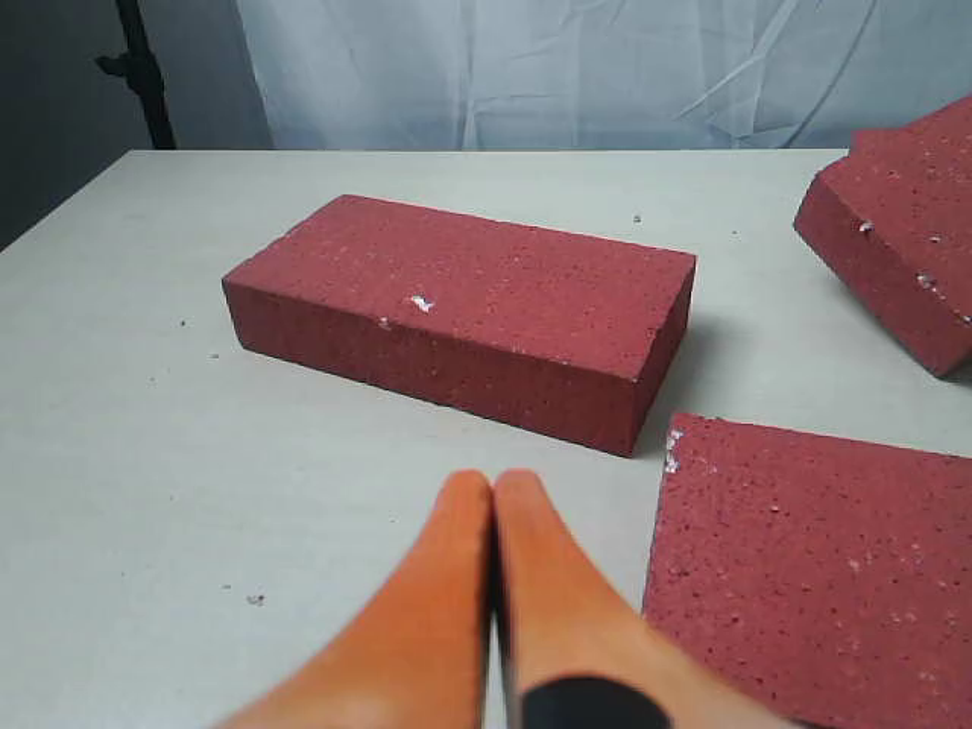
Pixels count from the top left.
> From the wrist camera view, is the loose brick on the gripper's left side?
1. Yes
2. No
1.
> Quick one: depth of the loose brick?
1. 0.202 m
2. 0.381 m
2.
